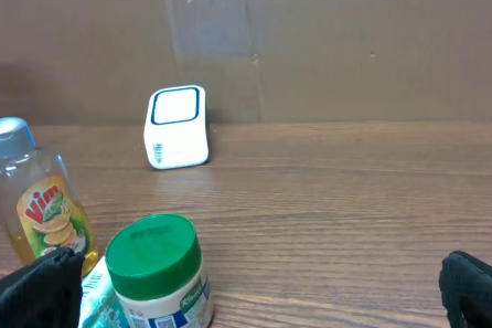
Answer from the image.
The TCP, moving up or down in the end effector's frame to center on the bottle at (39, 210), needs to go 11.3 cm down.
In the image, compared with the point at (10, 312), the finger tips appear higher.
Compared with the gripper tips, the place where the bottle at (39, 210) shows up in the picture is higher.
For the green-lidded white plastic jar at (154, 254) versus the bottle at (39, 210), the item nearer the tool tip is the green-lidded white plastic jar.
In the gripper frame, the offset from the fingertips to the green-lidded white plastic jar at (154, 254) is 8.2 cm left, 10.8 cm down and 12.2 cm forward.
